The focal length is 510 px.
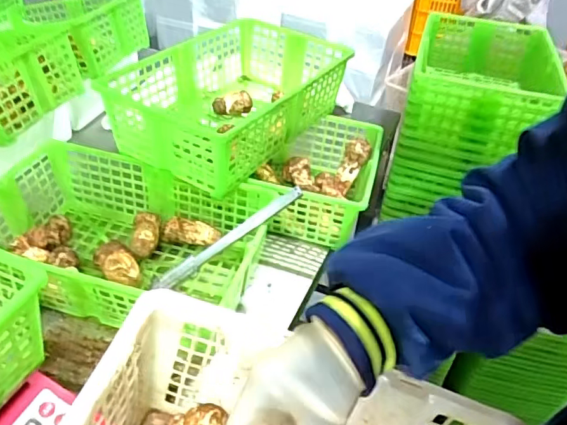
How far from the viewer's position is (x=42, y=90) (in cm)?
70.5

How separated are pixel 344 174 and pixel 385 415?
0.432m

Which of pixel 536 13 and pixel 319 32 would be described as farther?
pixel 536 13

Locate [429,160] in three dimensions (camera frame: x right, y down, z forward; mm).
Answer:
(224, -80, 775)

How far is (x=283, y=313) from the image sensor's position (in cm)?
65.0

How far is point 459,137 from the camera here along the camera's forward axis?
73.8 cm

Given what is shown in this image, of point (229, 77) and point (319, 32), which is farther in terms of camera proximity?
point (319, 32)

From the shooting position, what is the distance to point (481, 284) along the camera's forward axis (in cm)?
33.8

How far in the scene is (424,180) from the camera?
31.40 inches

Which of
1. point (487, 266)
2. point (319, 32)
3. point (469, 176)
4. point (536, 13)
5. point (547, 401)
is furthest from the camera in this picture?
point (536, 13)

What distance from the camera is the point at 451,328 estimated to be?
0.340 metres

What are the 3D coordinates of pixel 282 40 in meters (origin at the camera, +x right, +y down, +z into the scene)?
(-0.001, -0.270, 0.796)

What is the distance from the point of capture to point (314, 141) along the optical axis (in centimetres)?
83.0

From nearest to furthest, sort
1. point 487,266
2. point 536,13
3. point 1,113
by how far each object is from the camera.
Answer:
point 487,266 < point 1,113 < point 536,13

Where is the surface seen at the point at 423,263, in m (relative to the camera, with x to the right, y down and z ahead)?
(0.095, 0.034, 0.342)

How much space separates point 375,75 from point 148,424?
1.378 m

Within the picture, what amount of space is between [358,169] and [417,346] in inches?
19.29

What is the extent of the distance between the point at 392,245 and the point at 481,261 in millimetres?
59

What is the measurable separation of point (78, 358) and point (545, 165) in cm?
50.4

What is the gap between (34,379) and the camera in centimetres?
45.8

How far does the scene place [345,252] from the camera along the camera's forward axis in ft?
1.200

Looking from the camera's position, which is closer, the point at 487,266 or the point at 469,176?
the point at 487,266

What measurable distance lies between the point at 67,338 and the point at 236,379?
25.0cm
